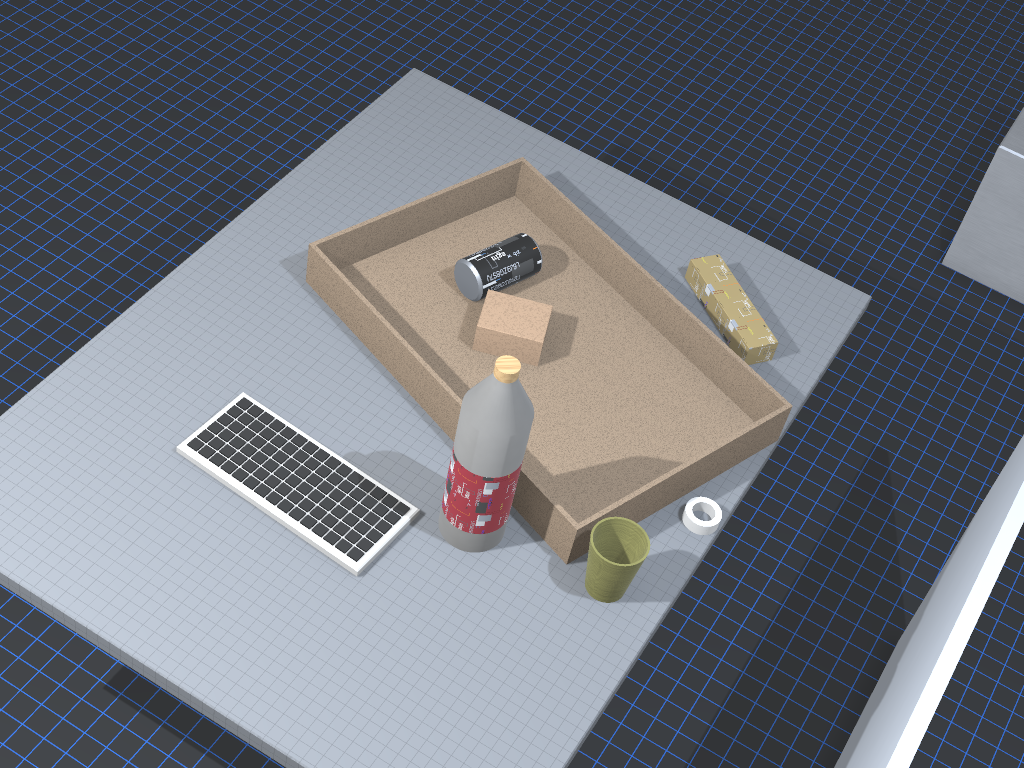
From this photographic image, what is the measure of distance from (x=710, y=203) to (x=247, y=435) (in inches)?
74.35

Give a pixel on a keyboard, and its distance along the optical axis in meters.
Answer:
(299, 482), 2.063 meters

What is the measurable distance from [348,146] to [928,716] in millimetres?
1335

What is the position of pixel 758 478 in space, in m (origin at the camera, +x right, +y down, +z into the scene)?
(0.492, 0.189, 3.183)

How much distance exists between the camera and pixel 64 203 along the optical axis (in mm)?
3398

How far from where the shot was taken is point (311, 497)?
2049 millimetres

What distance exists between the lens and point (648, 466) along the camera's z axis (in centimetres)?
219.3

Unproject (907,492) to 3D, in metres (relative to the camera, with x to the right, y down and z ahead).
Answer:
(0.799, 0.219, 3.220)

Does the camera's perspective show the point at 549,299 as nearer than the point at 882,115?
Yes

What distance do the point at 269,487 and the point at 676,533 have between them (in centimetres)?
54.1

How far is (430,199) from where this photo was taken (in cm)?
238.6

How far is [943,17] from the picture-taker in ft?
14.539

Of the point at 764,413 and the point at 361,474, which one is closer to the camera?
the point at 361,474

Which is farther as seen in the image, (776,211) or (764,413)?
(776,211)

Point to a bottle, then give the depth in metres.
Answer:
[486, 459], 1.914 metres

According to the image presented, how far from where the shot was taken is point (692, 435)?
224.4 cm

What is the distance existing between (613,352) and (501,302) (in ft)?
0.598

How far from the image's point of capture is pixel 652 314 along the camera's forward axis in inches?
93.27

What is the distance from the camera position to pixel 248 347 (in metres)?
2.229
